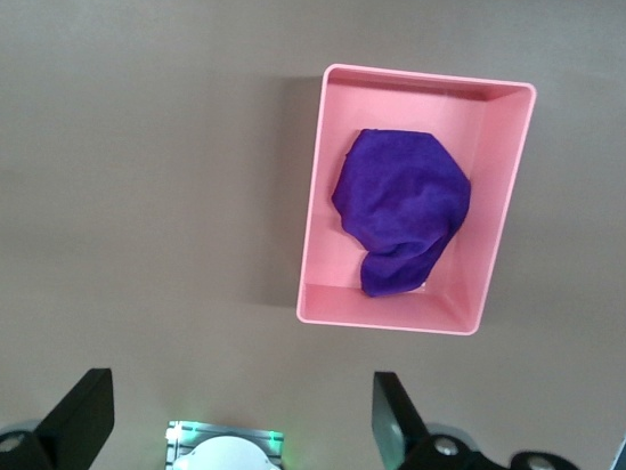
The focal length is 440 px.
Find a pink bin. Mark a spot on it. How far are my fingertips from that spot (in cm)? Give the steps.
Where the fingertips would meet: at (247, 380), depth ≈ 16.4 cm
Pink bin: at (477, 118), depth ≈ 59.5 cm
Ahead = object depth - fingertip depth = 59.5 - 16.4 = 43.1 cm
Right of the fingertips ≈ 28.3 cm
Down from the fingertips ≈ -19.7 cm
Total distance = sqrt(ahead^2 + right^2 + down^2) = sqrt(43.1^2 + 28.3^2 + (-19.7)^2) = 55.2 cm
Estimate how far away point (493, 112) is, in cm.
57.1
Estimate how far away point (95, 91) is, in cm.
58.8
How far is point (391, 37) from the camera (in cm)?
56.8
